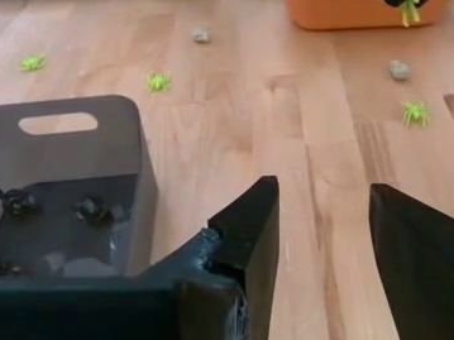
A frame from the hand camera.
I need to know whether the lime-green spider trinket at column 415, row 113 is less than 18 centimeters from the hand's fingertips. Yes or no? no
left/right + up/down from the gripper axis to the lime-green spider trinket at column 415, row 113 right 11.4 centimeters / down 6.2 centimeters
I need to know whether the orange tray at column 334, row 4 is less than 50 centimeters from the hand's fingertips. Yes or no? yes
